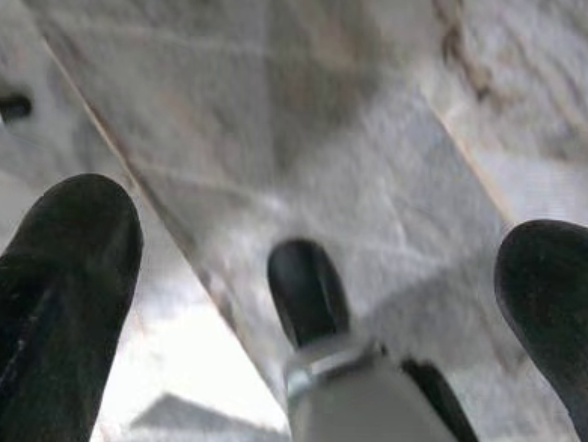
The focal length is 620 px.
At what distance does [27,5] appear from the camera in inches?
25.39

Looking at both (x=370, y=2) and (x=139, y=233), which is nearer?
(x=139, y=233)

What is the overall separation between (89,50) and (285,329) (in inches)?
14.28

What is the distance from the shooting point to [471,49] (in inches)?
25.33

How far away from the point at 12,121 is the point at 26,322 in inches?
25.80

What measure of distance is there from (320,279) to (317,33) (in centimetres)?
25.8

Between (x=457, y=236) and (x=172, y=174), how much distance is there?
30.9 centimetres

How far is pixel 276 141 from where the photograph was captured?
25.50 inches

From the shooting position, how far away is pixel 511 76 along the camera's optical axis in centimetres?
64.5

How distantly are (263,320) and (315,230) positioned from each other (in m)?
0.111

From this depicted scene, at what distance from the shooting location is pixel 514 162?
64.9 cm

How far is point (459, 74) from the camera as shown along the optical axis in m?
0.645

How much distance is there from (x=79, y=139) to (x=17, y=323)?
62.9cm

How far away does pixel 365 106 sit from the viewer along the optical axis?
25.42 inches

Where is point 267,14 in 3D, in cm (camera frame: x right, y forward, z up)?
(-2.8, 64.0, 21.7)

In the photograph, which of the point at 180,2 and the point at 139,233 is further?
the point at 180,2

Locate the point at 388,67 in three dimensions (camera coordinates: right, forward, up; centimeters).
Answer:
(10.0, 64.4, 16.2)

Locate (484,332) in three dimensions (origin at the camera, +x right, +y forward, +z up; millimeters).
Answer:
(202, 656, -119)

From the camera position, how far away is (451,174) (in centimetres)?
64.9

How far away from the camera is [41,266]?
2.79 inches

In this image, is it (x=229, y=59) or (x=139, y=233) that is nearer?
(x=139, y=233)
